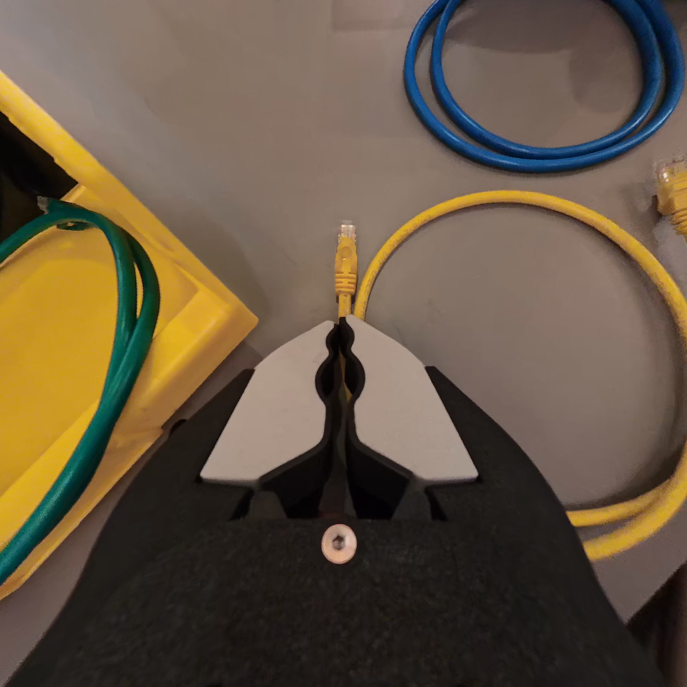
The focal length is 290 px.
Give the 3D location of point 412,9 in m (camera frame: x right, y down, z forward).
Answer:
(0.044, -0.213, 0.184)

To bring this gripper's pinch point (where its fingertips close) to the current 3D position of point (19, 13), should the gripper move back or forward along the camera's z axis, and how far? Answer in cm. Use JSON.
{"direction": "forward", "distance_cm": 5.9}

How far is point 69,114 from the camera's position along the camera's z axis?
0.606 ft

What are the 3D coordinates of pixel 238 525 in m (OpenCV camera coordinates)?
(-0.019, 0.032, 0.051)

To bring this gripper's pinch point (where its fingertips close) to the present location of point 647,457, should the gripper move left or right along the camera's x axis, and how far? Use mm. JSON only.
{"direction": "right", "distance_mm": 141}

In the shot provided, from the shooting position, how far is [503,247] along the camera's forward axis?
0.154 m

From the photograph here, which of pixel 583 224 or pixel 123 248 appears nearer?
pixel 123 248

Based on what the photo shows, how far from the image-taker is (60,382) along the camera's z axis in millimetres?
151

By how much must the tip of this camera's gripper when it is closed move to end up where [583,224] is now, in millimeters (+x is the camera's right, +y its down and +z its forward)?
(129, -54, 11)

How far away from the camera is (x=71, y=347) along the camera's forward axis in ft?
0.505

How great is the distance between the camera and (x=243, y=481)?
62mm

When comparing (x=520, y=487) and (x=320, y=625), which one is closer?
(x=320, y=625)

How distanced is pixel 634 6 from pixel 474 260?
0.596 ft

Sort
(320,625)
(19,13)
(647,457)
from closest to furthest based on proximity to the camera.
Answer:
(320,625), (647,457), (19,13)

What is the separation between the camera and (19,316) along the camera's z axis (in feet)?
0.519

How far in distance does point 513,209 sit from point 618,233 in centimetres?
5.1

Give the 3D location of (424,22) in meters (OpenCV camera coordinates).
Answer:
(0.049, -0.195, 0.175)

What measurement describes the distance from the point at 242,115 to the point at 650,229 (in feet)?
0.784

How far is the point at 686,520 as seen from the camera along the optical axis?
127 millimetres

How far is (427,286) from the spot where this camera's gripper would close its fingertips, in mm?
51

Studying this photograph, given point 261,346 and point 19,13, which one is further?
point 19,13

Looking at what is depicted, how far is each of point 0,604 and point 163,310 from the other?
15.7 cm

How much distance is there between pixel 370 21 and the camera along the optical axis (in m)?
0.185

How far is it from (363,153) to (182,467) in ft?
0.591

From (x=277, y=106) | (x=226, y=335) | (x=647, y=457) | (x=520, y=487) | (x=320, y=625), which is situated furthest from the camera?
(x=277, y=106)

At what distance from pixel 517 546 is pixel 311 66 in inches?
9.95

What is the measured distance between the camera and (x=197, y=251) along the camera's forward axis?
6.45 inches
